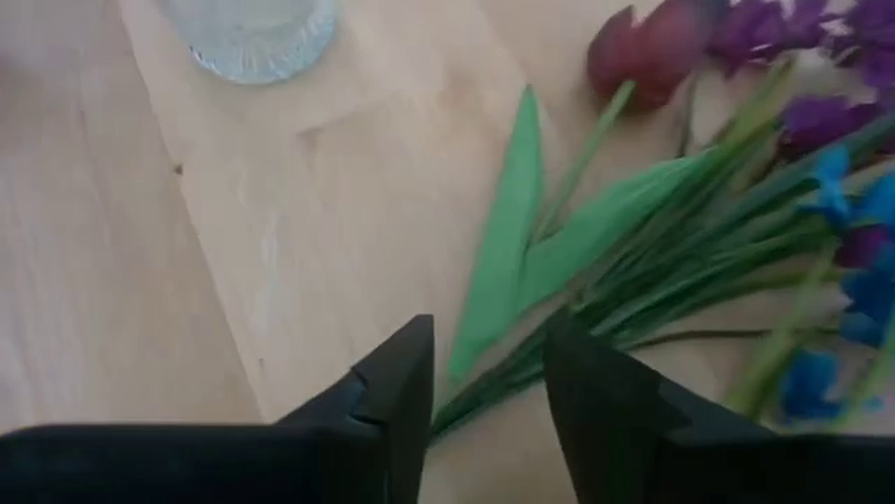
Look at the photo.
How far laterally do the gripper fingers have to travel to be aligned with the dark red tulip at x=646, y=51 (millimetres)?

For the dark red tulip at x=646, y=51: 56 millimetres right.

If the end effector travels 100 millimetres straight along where it's pointed, does it stop short of the dark red tulip at x=646, y=51?

Nope.

